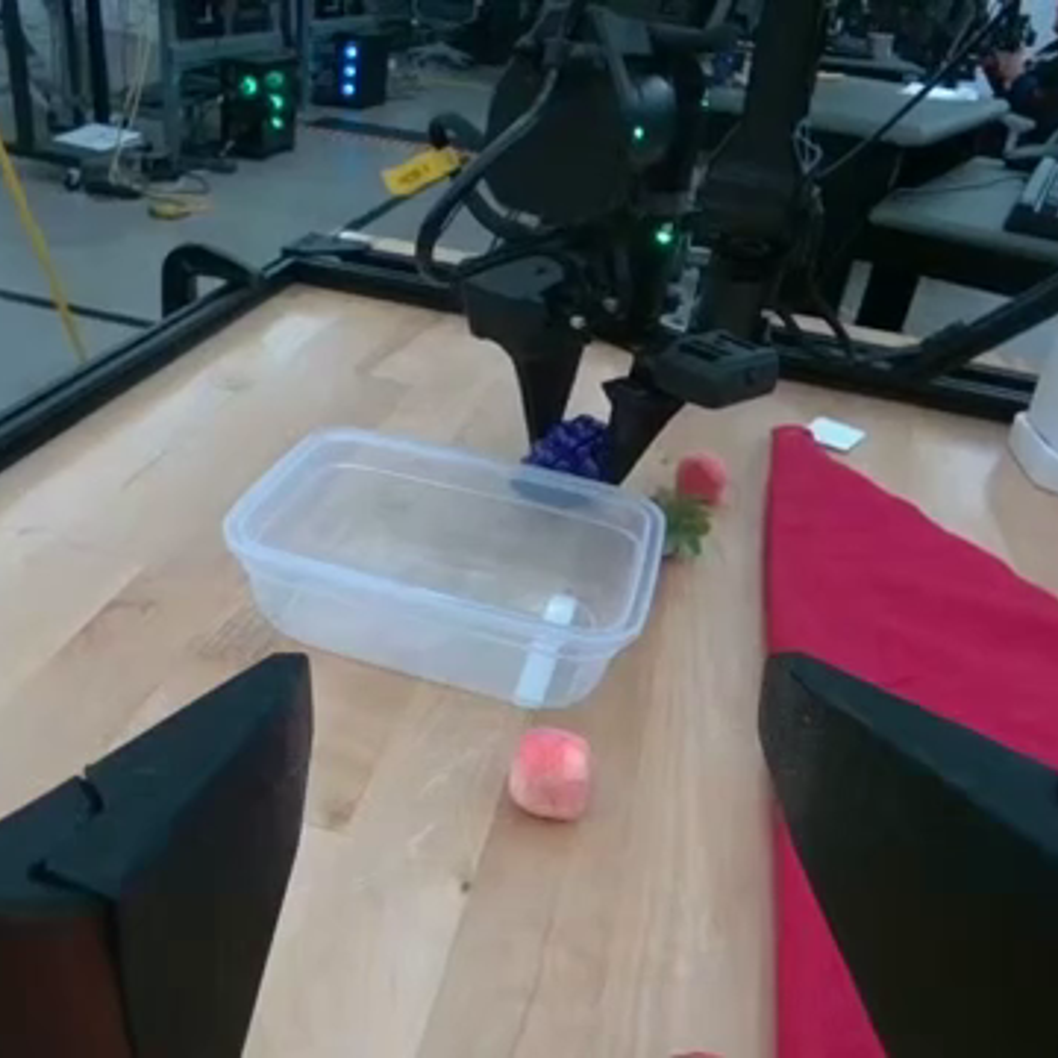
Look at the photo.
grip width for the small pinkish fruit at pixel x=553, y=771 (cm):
2.7
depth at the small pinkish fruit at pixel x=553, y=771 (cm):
32.4
